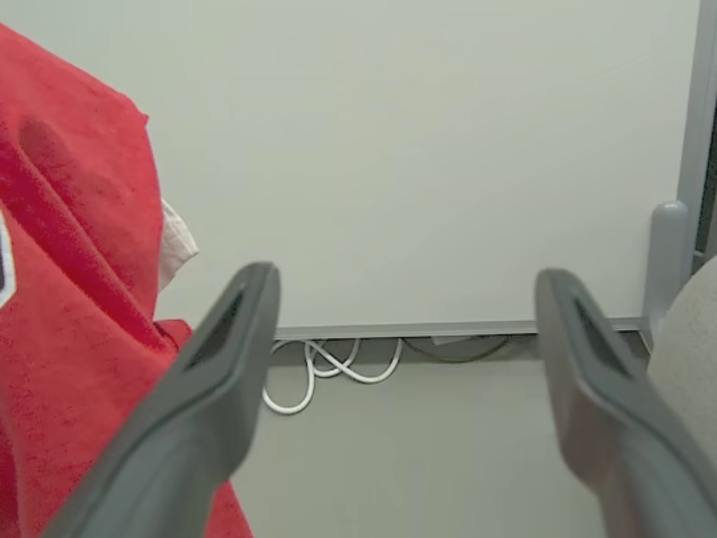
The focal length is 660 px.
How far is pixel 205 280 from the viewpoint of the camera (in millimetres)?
856

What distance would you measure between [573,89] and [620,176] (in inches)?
4.57

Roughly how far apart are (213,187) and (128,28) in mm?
194

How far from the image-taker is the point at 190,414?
0.262ft

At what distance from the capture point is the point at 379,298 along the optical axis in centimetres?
83.8

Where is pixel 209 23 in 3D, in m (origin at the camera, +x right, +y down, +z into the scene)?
(-0.157, -0.260, 0.694)

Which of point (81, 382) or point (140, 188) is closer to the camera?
point (81, 382)

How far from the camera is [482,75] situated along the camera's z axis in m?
0.679

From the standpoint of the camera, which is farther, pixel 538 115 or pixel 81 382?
pixel 538 115

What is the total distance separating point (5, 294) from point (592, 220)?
68.1cm

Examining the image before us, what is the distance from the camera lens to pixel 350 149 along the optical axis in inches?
29.21

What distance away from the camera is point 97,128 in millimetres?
221

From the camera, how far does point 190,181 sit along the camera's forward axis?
79.0 cm

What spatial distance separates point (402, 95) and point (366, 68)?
0.048 metres

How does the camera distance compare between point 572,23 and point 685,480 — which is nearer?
point 685,480

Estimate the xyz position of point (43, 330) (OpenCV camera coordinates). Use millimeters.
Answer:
(-83, 16, 178)

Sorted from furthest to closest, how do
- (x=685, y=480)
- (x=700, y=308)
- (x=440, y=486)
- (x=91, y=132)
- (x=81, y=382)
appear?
(x=440, y=486) → (x=700, y=308) → (x=91, y=132) → (x=81, y=382) → (x=685, y=480)

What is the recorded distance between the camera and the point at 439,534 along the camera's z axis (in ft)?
2.185

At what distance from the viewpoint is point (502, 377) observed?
0.860m

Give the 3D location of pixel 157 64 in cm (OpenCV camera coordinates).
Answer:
(-21.9, -22.4, 72.5)

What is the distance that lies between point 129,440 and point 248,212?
736 millimetres

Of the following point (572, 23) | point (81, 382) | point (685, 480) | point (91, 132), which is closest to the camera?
point (685, 480)

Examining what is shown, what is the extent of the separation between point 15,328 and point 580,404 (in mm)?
146
